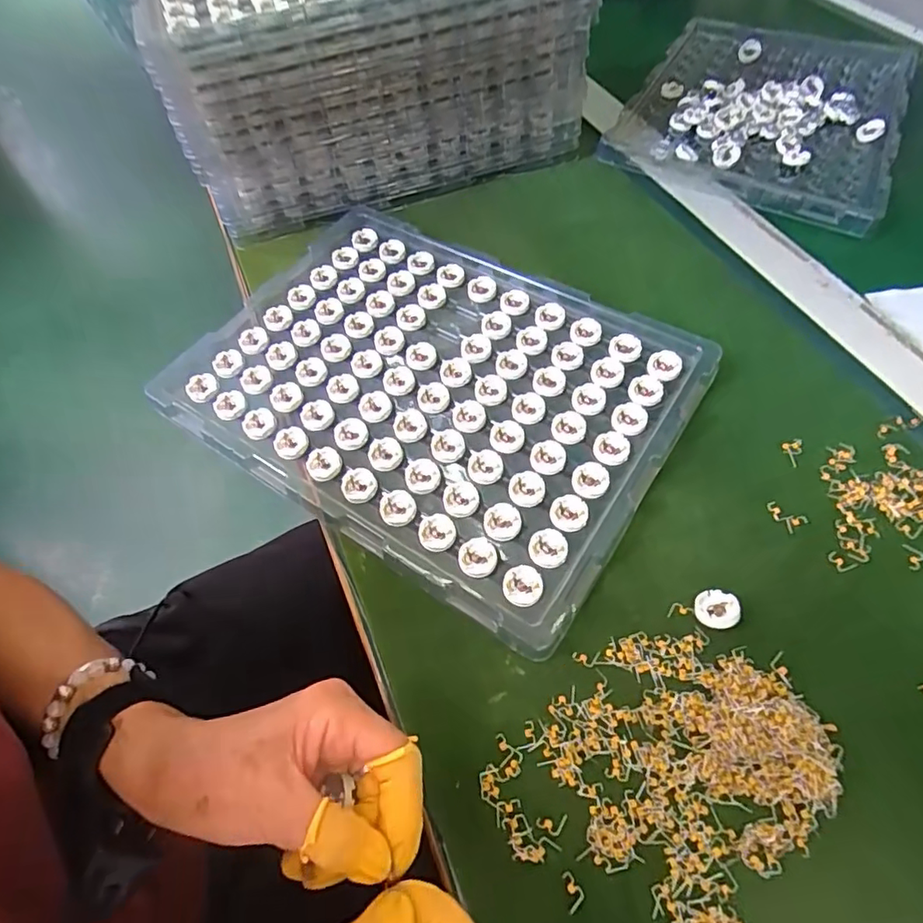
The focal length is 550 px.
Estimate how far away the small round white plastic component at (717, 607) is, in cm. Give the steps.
Edges: (693, 609), (741, 609)
Physical span ≈ 2.7 cm
Apparent span = 741 - 693 = 48 px
Distance from the camera = focal length × physical span / apparent span = 550 × 2.7 / 48 = 30.9 cm
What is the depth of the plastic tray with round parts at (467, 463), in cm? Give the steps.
Edges: (185, 351), (588, 598)
Physical span ≈ 34.8 cm
Apparent span = √((588 - 185)² + (598 - 351)²) = 473 px
Distance from the camera = focal length × physical span / apparent span = 550 × 34.8 / 473 = 40.5 cm
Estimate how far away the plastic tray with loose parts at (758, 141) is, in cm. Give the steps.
Edges: (603, 131), (890, 187)
Physical span ≈ 31.0 cm
Apparent span = √((890 - 603)² + (187 - 131)²) = 292 px
Distance from the camera = focal length × physical span / apparent span = 550 × 31.0 / 292 = 58.4 cm
